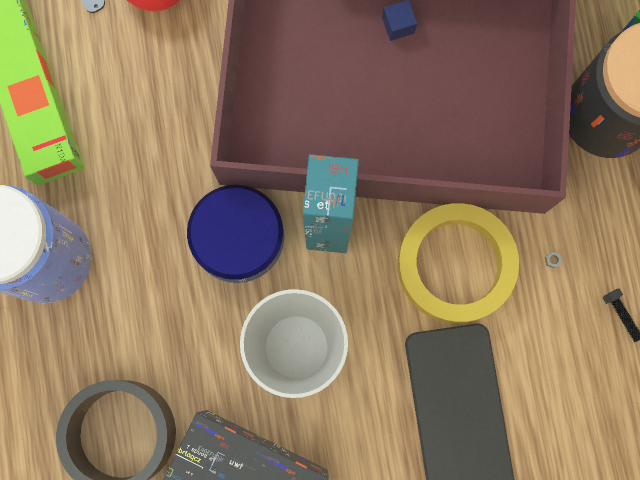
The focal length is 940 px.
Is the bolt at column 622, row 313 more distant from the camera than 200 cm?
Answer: Nope.
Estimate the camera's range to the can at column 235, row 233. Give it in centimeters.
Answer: About 82.2 cm.
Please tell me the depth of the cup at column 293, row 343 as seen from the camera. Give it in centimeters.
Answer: About 83.8 cm.
